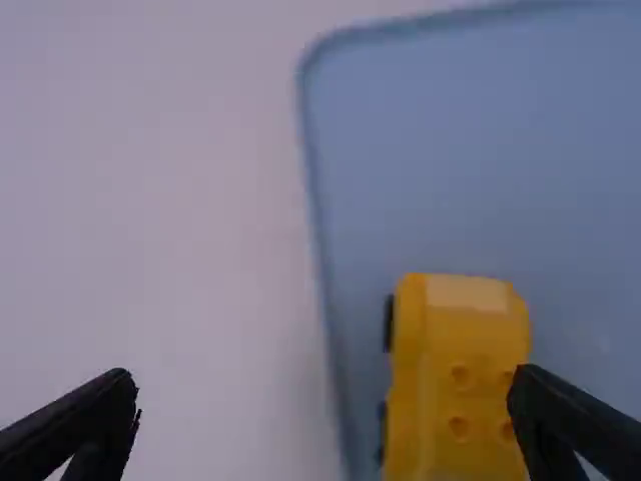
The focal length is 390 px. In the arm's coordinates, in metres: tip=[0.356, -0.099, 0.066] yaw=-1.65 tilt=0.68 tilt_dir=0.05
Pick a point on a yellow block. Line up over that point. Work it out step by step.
Yellow block: pixel (462, 328)
Spot straight below the gripper: (348, 360)
Error right in the image ≈ 0.046 m
Error up in the image ≈ 0.015 m
Image right, in the arm's axes = (cos(yaw), sin(yaw)) = (cos(-1.65), sin(-1.65)) = (-0.079, -0.997)
Image up, in the arm's axes = (-sin(yaw), cos(yaw)) = (0.997, -0.079)
Move = error right × image right + error up × image up = 0.046 × (-0.079, -0.997) + 0.015 × (0.997, -0.079) = (0.011, -0.047) m
Goal = tip + move = (0.356, -0.099) + (0.011, -0.047) = (0.367, -0.146) m
Length of the move = √(0.011² + (-0.047)²) = 0.048 m
Already lined up (within 0.02 m)? 0.048 ≥ 0.02, so no
